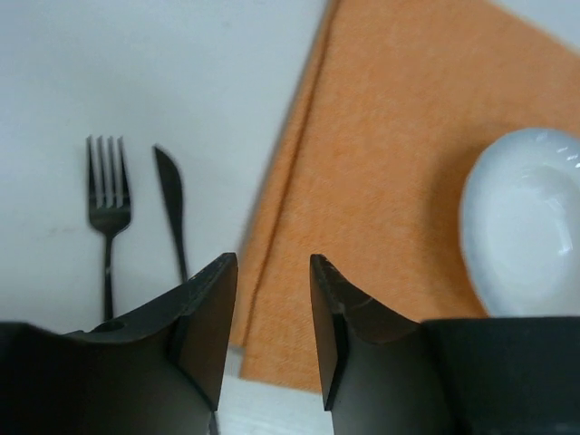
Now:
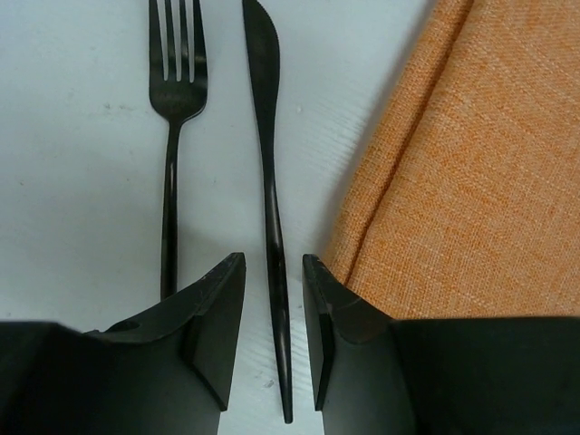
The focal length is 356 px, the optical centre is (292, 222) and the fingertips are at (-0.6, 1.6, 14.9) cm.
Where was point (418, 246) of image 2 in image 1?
[295, 300]
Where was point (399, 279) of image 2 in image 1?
[283, 325]
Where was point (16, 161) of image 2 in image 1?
out of view
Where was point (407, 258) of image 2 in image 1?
[287, 310]
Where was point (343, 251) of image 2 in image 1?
[242, 310]
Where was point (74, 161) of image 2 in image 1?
[25, 274]
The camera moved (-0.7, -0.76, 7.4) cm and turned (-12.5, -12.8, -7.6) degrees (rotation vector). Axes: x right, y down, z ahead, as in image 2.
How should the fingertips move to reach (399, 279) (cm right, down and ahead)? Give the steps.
In image 1: (283, 325)
Lens distortion: small
Without the rotation = (283, 325) rotated by (12.5, 12.8, 7.6) degrees = (354, 249)
Disparity in x = 354 - 399 = -45 px
Pixels from centre = 354 - 292 = 62 px
Depth = (focal length × move right - pixels from centre × move ahead) / disparity = (356 × (-0.7) - 62 × 7.4) / (-45) = (-249.2 - 458.8) / (-45) = -708 / (-45) = 15.7 cm
Right of the camera = (x - centre x) × depth / focal length = (399 - 292) × 15.7 / 356 = 4.7 cm
Down from the camera = (y - centre y) × depth / focal length = (279 - 222) × 15.7 / 356 = 2.5 cm
From the fingertips = (right, down, depth) - fingertips = (4.7, 2.5, 15.7) - (-0.6, 1.6, 14.9) = (5.3, 0.9, 0.8) cm
Between the fingers? no
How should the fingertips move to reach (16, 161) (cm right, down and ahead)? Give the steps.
In image 1: out of view, so can't triangulate
Estimated depth ≈ 16.1 cm
Right of the camera ≈ -12.7 cm
Down from the camera ≈ -2.8 cm
From the fingertips = (right, down, depth) - fingertips = (-12.7, -2.8, 16.1) - (-0.6, 1.6, 14.9) = (-12.1, -4.4, 1.2) cm
Between the fingers? no
